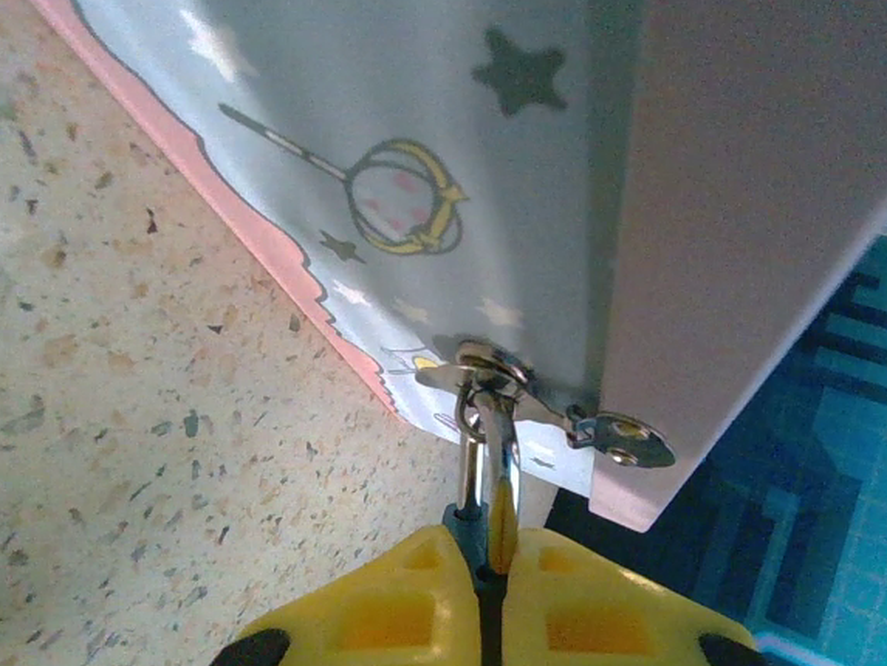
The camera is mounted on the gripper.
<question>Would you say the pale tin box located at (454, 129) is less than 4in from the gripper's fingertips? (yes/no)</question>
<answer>Yes</answer>
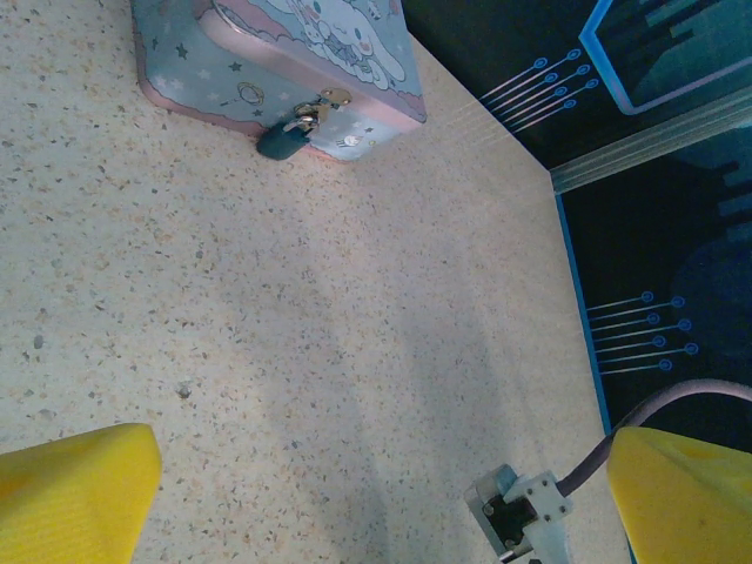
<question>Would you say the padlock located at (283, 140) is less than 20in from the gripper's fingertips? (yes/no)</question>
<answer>Yes</answer>
